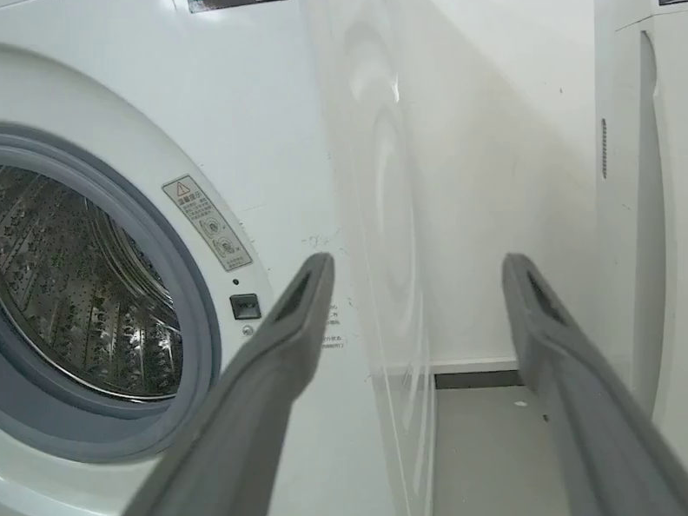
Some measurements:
Question: How much more distant from the viewpoint is the point at (421,486) than the point at (351,389), in cm? Format: JSON
Answer: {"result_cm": 22.5}

Question: From the camera's point of view, is the point at (227,203) or the point at (373,158) farther away? Format: JSON
Answer: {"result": "point at (373,158)"}

Question: Of the point at (93,83) and the point at (515,166), which lies nearer to the camera? Format: JSON
Answer: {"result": "point at (93,83)"}

Question: What's the depth of the point at (281,184) in this frame, in cm? Format: JSON
Answer: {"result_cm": 30.7}

Question: what is distance between the point at (351,389) and the point at (93,83)
I need it in cm. Format: JSON
Answer: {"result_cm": 29.8}

